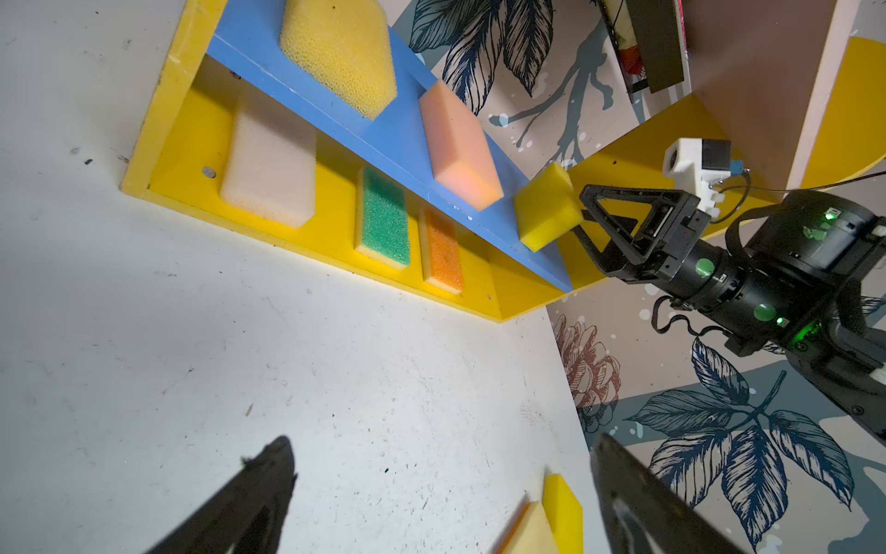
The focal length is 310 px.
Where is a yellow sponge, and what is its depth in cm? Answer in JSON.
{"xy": [333, 35], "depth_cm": 18.6}
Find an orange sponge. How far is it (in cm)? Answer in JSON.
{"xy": [463, 166], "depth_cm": 26.4}
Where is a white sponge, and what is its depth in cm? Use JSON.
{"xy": [269, 187], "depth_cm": 26.6}
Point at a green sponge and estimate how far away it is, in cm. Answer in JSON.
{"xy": [383, 222], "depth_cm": 37.7}
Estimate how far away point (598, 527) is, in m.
0.558
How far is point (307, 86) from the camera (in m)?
0.190
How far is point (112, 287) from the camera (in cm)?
19.5
